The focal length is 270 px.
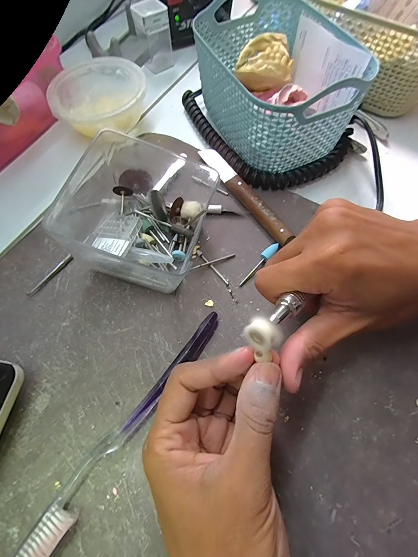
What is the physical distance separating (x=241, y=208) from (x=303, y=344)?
15.8 centimetres

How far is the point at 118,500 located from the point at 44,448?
60 millimetres

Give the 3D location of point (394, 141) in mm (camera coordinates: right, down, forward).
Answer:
(205, -152, 300)

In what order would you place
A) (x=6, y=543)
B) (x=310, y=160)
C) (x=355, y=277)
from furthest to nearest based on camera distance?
(x=310, y=160)
(x=6, y=543)
(x=355, y=277)

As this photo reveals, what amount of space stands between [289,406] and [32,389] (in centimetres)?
18.7

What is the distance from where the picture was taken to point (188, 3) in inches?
13.48

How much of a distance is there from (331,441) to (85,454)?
0.17 m

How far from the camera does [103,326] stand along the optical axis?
0.22m

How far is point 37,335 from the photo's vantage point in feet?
0.71

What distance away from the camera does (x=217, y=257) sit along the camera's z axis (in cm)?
24.5

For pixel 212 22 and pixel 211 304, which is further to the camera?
pixel 212 22

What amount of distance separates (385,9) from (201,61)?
0.24 m

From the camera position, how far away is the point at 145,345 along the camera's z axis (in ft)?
0.70

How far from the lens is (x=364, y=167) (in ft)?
0.95

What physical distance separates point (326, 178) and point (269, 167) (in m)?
0.07

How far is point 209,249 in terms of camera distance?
0.25 meters

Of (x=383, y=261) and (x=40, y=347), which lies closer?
(x=383, y=261)

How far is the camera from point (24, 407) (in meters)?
0.20

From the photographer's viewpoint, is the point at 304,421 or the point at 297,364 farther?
the point at 304,421

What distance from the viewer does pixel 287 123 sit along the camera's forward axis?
0.22 metres

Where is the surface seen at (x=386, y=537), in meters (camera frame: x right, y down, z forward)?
(0.105, 0.154, 0.161)

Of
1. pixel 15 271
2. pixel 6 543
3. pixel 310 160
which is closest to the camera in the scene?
pixel 6 543

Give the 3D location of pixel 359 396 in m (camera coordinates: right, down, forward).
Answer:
(0.108, 0.085, 0.194)
